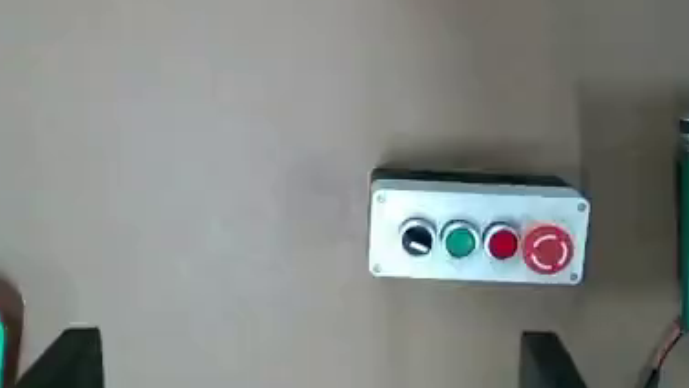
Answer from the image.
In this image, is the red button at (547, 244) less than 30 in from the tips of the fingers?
yes
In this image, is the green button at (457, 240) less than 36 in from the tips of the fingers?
yes
